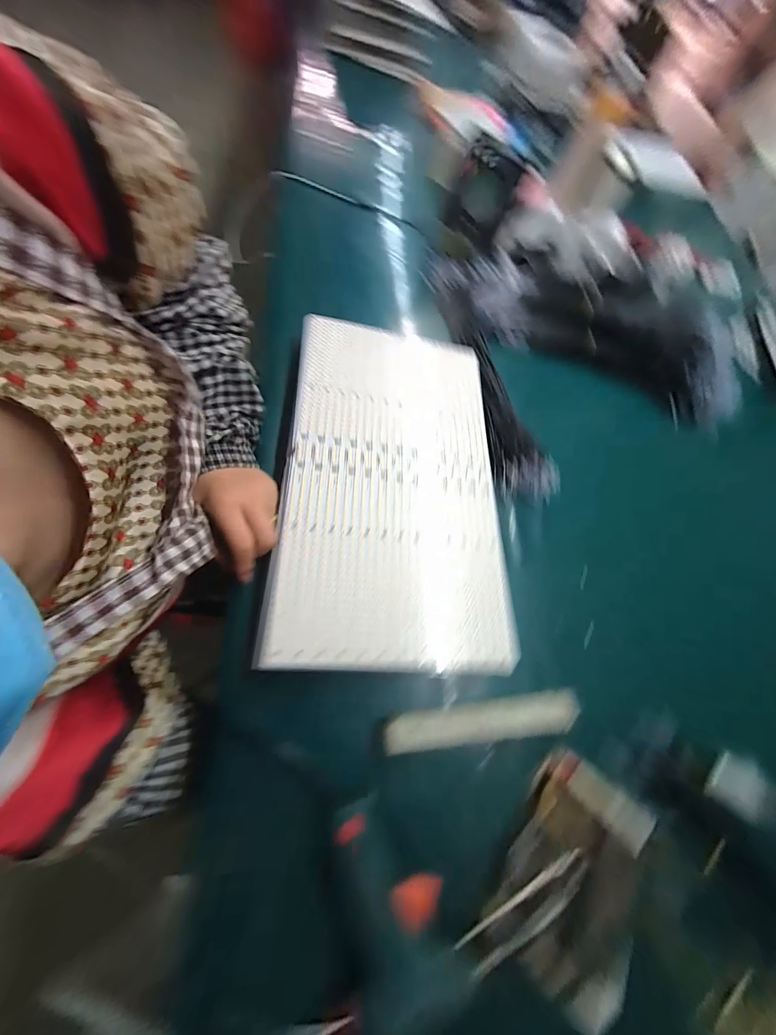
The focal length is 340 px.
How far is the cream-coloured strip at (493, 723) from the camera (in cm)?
32.8
